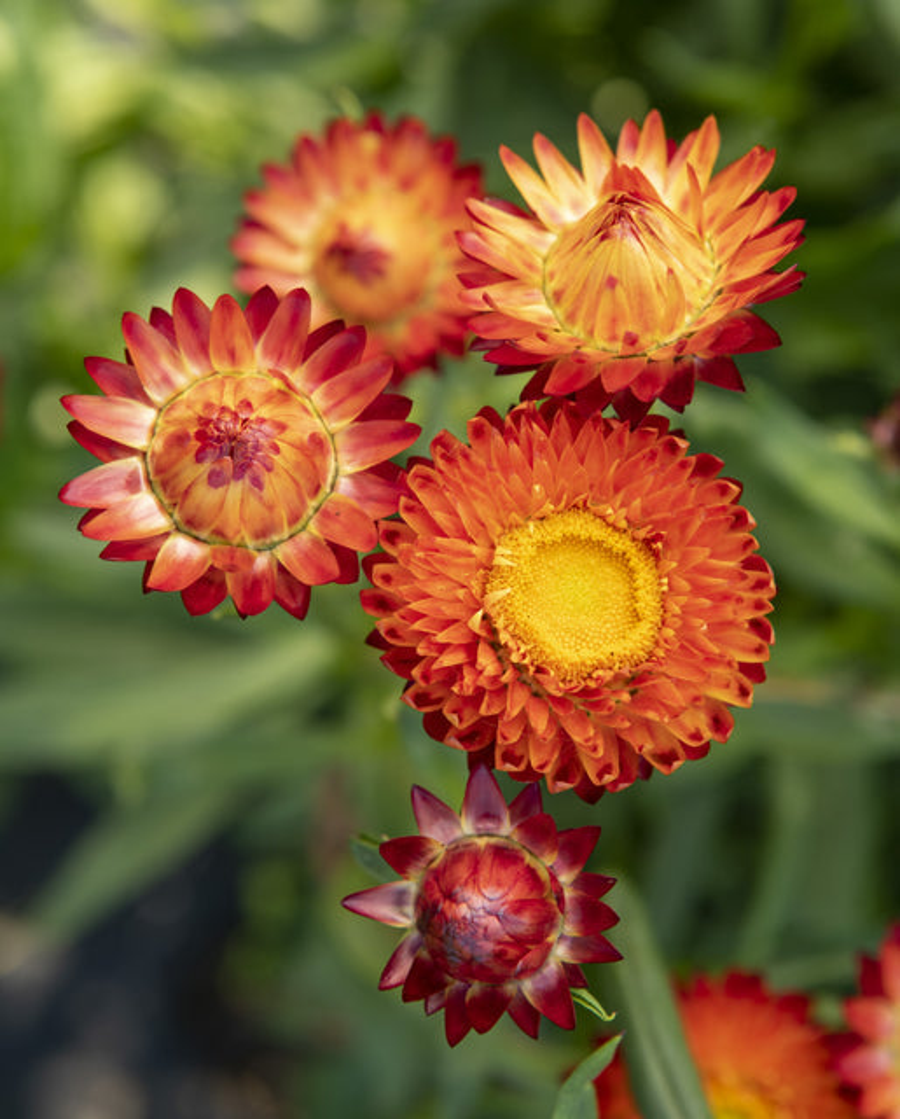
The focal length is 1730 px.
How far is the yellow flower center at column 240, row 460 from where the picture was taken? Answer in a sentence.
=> In this image, the depth of the yellow flower center at column 240, row 460 is roughly 22.7 centimeters.
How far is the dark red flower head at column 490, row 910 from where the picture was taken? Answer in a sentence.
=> In this image, the depth of the dark red flower head at column 490, row 910 is roughly 22.3 centimeters.
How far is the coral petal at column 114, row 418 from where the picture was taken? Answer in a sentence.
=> In this image, the depth of the coral petal at column 114, row 418 is roughly 23.4 centimeters.
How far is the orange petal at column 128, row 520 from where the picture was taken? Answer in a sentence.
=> In this image, the depth of the orange petal at column 128, row 520 is roughly 23.1 centimeters.
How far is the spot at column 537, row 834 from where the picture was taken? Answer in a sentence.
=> In this image, the depth of the spot at column 537, row 834 is roughly 22.9 centimeters.
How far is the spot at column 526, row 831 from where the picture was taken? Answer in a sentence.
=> In this image, the depth of the spot at column 526, row 831 is roughly 22.9 centimeters.
